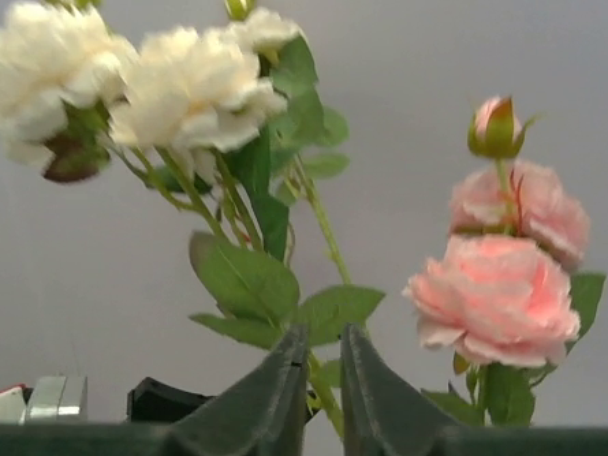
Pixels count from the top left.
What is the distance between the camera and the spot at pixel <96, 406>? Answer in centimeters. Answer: approximately 66.7 cm
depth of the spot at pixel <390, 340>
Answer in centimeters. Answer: approximately 57.2 cm
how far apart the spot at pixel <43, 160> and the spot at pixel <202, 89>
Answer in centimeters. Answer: approximately 8.4 cm
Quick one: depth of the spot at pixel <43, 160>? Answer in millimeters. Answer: approximately 246 mm
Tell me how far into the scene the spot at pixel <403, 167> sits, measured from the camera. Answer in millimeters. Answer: approximately 526 mm
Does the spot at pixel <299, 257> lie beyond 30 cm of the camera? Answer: yes
